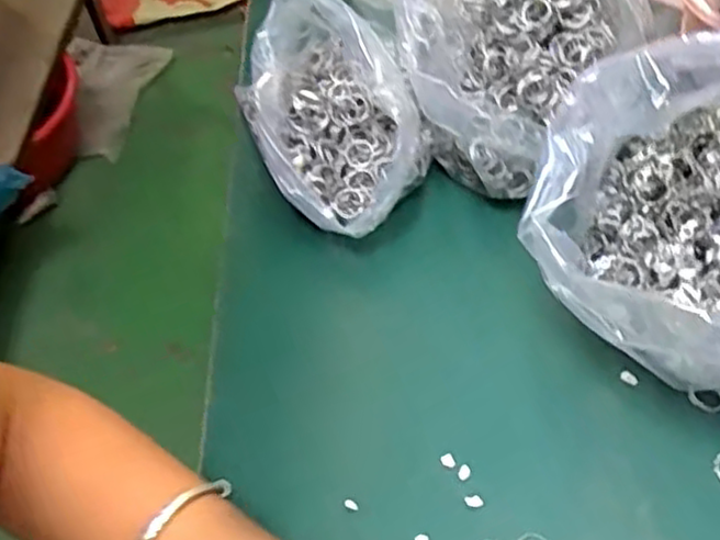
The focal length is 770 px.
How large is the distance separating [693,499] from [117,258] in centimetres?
132.8

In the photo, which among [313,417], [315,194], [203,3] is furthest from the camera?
[203,3]

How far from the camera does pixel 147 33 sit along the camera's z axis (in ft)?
6.170

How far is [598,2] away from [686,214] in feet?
0.590

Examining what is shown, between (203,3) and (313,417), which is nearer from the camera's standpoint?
(313,417)

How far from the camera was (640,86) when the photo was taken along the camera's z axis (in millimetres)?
423

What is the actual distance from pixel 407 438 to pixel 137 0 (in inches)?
70.33

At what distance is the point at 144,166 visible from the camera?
1610 mm

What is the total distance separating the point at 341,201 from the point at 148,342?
41.02 inches

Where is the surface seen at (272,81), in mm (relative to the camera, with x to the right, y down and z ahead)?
(-58, -128, 537)

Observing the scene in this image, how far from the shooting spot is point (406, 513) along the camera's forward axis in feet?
1.414

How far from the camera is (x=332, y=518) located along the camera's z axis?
0.432 m

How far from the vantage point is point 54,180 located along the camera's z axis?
1.620 metres

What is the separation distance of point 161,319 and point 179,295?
5.7cm

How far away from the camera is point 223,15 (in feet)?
6.182

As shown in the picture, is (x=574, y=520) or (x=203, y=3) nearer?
(x=574, y=520)

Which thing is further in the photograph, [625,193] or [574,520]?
[625,193]

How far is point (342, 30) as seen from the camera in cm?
55.5

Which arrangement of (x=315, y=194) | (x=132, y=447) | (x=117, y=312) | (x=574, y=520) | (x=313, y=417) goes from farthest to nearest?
(x=117, y=312) → (x=315, y=194) → (x=313, y=417) → (x=574, y=520) → (x=132, y=447)

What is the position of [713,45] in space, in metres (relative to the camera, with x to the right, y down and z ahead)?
(0.193, -0.122, 0.411)

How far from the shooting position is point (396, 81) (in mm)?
559

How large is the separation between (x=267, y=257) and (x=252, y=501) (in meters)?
0.181

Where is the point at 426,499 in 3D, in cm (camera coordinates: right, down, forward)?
(3.9, 13.1, 43.6)
